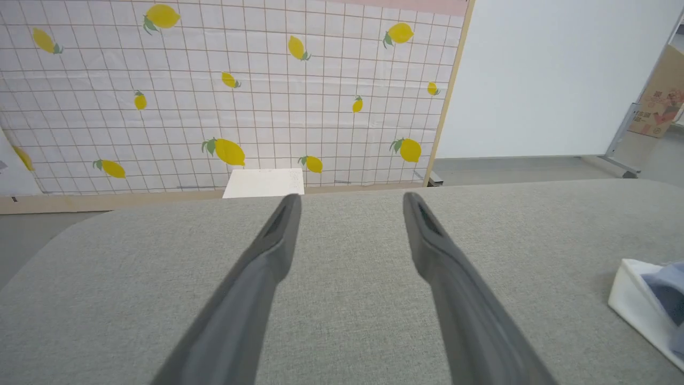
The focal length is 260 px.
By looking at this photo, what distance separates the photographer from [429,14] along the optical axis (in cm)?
68.1

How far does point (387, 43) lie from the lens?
699 mm

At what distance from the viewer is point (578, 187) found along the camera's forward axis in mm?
432

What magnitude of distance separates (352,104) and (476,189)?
0.477m

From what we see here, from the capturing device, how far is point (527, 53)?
37.83 inches

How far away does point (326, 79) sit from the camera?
72.1 cm

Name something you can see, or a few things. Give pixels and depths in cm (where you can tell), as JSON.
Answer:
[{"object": "white wall", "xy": [550, 75], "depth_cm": 102.7}, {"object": "lemon-patterned grid screen", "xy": [225, 90], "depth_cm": 69.1}, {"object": "garment", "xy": [668, 286]}]

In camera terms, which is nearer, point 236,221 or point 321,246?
point 321,246

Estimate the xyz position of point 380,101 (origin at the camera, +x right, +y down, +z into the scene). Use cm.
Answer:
(11.9, -24.4, 77.9)

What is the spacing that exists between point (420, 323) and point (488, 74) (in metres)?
1.066

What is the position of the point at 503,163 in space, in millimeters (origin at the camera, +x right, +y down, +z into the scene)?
(791, -95, 1257)

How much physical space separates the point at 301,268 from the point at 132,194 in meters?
0.823

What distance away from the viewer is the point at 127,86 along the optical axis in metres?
0.642

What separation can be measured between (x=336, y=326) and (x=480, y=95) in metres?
1.091

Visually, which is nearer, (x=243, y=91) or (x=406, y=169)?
(x=243, y=91)

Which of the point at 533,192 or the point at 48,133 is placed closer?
the point at 533,192

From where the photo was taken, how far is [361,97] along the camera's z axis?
76.3 cm

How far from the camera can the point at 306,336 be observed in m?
0.188
